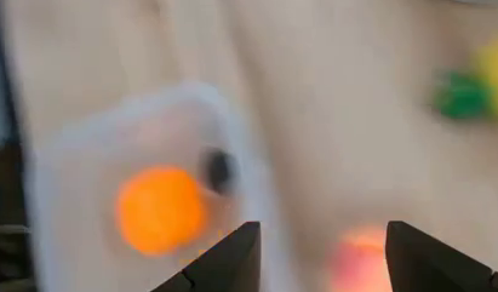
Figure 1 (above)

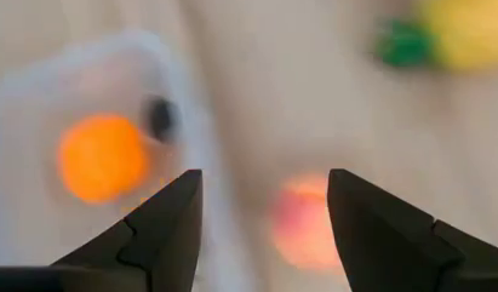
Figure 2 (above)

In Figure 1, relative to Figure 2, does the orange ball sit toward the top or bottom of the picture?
Bottom
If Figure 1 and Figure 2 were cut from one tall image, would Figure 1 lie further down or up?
Up
